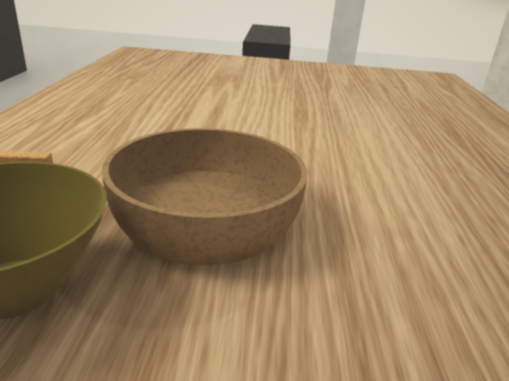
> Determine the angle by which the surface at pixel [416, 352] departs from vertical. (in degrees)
90
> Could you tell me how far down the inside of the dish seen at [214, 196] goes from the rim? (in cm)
3.3
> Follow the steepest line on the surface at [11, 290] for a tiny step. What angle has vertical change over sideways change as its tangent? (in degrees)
61
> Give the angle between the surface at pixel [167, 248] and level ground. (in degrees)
71
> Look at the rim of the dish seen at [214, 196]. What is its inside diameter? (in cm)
12.3
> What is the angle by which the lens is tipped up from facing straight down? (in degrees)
61
